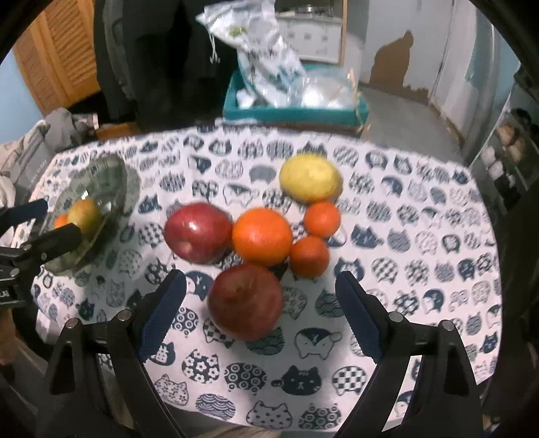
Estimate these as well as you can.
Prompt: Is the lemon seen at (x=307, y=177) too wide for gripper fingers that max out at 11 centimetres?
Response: nope

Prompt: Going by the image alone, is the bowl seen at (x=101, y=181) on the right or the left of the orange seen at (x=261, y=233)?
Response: left

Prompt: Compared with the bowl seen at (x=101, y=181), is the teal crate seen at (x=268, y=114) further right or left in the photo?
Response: right

